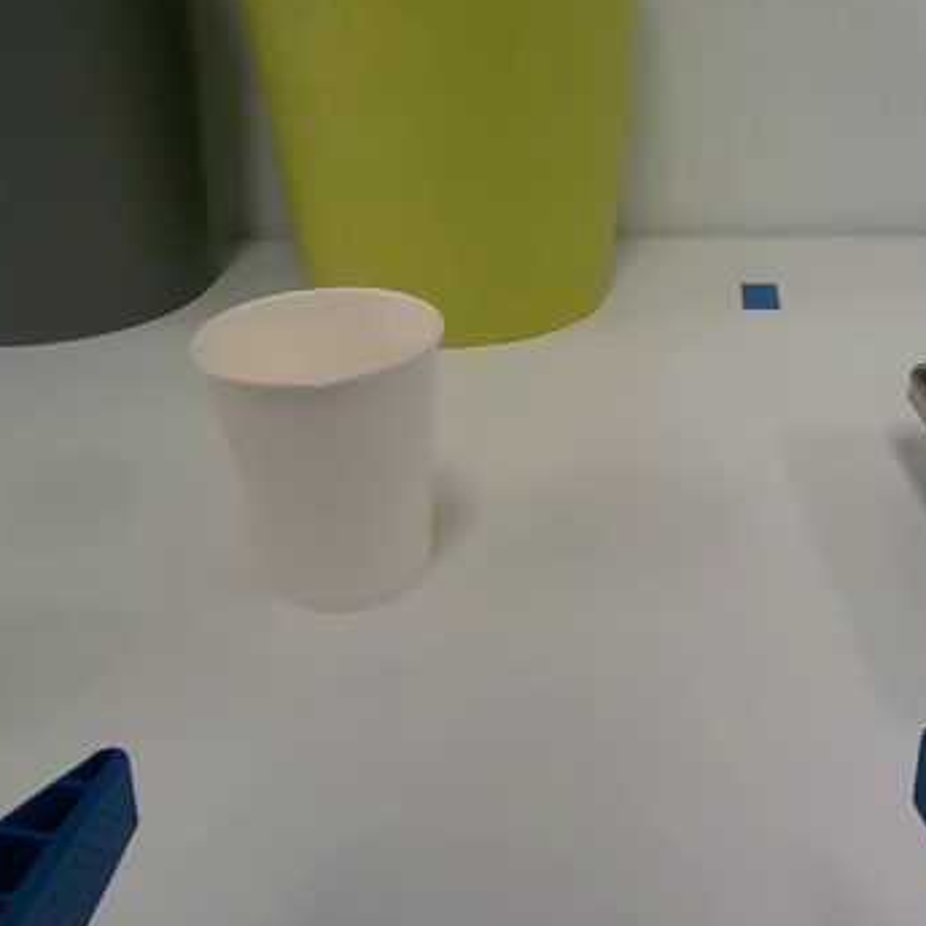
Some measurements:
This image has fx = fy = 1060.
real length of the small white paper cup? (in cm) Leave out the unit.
10.0

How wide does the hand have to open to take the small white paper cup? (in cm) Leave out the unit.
5.9

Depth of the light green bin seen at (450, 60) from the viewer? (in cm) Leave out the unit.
43.4

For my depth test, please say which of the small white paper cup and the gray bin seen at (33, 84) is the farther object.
gray bin

